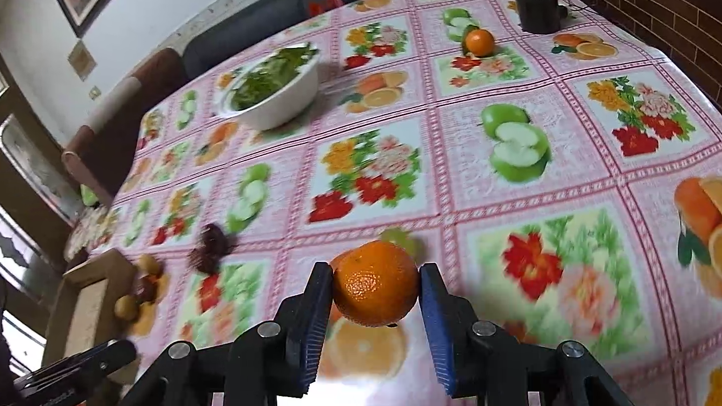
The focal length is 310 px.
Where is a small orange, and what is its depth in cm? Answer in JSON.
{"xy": [376, 291], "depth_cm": 10.6}
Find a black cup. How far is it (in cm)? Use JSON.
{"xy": [539, 9], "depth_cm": 28.0}
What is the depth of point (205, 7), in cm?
138.6
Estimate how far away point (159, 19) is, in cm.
137.7
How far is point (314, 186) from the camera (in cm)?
26.6
